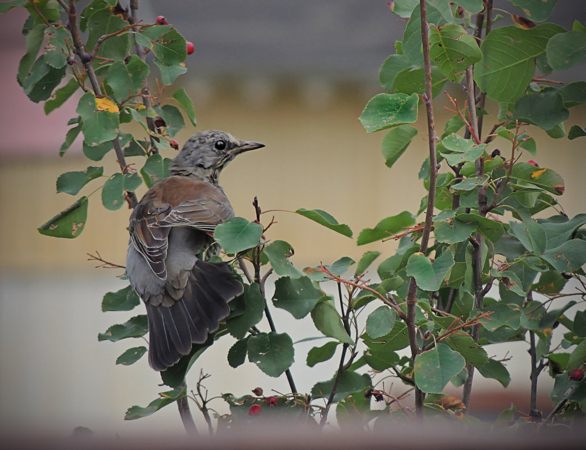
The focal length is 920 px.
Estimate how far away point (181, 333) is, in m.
0.817
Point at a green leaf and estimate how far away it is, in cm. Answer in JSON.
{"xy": [512, 59], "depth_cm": 74.9}
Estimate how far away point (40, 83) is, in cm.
85.8
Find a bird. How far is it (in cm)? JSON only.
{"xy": [183, 248], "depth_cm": 94.0}
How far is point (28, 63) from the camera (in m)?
0.834
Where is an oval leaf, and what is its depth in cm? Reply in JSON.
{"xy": [389, 111], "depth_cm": 67.6}
